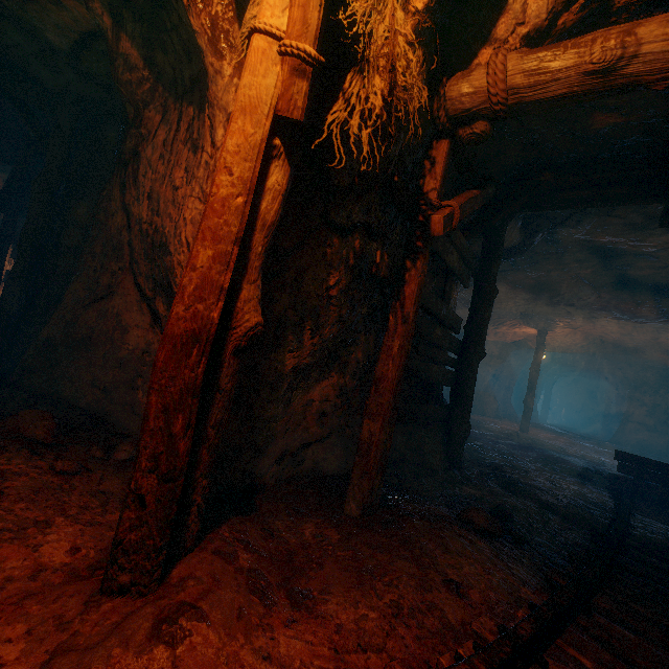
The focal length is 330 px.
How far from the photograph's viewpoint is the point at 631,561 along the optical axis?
3.26 metres

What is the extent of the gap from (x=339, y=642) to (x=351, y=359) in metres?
2.63

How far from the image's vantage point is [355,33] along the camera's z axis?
2.10 m

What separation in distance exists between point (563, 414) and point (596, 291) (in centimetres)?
2652

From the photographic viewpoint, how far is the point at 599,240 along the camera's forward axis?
6883 mm

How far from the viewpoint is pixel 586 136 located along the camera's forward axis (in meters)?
3.90

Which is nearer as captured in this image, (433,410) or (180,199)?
(180,199)

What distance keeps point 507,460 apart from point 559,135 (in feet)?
19.9

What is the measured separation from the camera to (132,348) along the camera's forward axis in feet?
12.8

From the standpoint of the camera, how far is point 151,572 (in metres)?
1.60

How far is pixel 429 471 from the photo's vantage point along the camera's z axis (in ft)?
15.0

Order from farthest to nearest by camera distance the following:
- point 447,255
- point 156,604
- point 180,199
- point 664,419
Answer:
point 664,419 > point 447,255 > point 180,199 > point 156,604

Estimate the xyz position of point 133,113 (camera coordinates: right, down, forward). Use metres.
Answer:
(-2.50, -2.75, 4.16)

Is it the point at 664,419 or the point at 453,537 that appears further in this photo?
the point at 664,419

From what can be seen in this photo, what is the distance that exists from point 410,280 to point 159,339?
9.00 ft

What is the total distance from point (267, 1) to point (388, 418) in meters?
2.99

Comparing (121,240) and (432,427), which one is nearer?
(121,240)

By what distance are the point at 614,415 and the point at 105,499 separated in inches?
1342

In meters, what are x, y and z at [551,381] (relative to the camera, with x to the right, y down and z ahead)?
(17.75, 3.81, 27.38)

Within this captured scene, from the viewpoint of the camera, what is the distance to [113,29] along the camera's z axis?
150 inches

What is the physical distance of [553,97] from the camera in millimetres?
2557

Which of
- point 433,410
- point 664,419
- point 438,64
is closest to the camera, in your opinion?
point 438,64

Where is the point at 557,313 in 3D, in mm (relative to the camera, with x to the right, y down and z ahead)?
(7756, -745, 11625)
